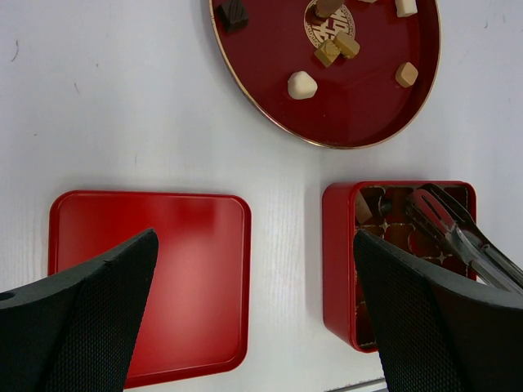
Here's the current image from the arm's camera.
[request] If the camera pans steadily, which direction, right or left, keeps the round red plate at <360, 108> in view the longest?
[reply] right
[request] To push the red lid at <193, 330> toward the gripper, which side of it should your hand go on, left or right, as seen from the camera?
[reply] left
